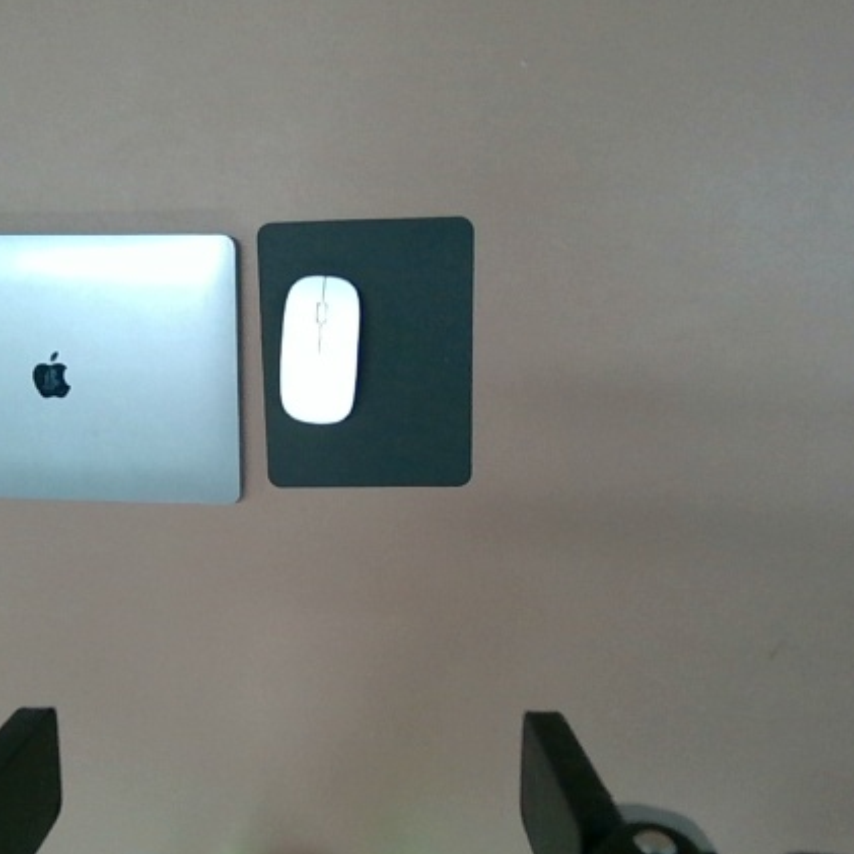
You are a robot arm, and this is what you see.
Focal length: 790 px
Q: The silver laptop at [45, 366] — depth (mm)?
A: 627 mm or so.
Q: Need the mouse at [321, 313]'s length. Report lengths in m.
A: It measures roughly 0.11 m.
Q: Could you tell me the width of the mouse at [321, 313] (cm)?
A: I'd estimate 6 cm.
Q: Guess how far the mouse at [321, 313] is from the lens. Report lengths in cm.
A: Close to 60 cm.
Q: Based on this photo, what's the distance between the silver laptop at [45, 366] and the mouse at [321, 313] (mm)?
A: Looks like 226 mm.
